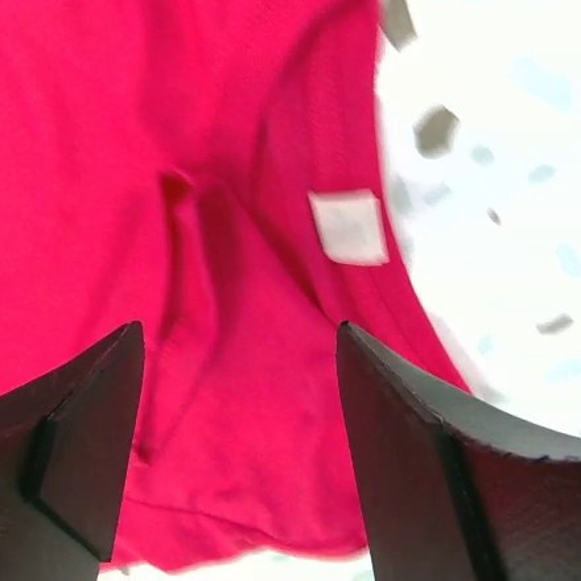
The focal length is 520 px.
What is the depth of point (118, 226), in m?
0.22
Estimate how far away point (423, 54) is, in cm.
19.2
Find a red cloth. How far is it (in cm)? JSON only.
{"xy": [71, 141], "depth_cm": 21.6}
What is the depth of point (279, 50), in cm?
19.0
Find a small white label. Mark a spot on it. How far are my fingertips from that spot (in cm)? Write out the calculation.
Where the fingertips would meet: at (238, 334), depth ~ 14.9 cm
Small white label: at (347, 217), depth ~ 19.8 cm
Ahead = object depth - fingertip depth = 19.8 - 14.9 = 4.9 cm
Right of the fingertips ~ 4.1 cm
Down from the fingertips ~ -3.9 cm
Straight-line distance = sqrt(ahead**2 + right**2 + down**2) = sqrt(4.9**2 + 4.1**2 + (-3.9)**2) = 7.5 cm
